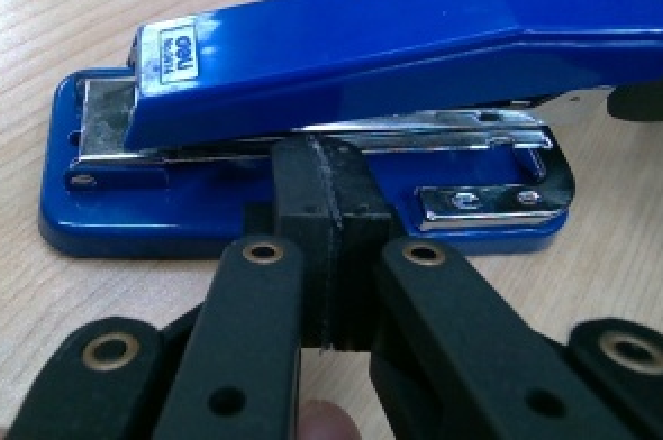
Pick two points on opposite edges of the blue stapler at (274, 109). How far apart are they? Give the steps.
True size ~ 13.0 cm
Edge pixels: (53, 113), (597, 104)
Apparent size = sqrt((597 - 53)**2 + (113 - 104)**2) = 544 px
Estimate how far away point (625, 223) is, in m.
0.142
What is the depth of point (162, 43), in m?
0.099
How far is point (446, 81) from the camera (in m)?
0.092
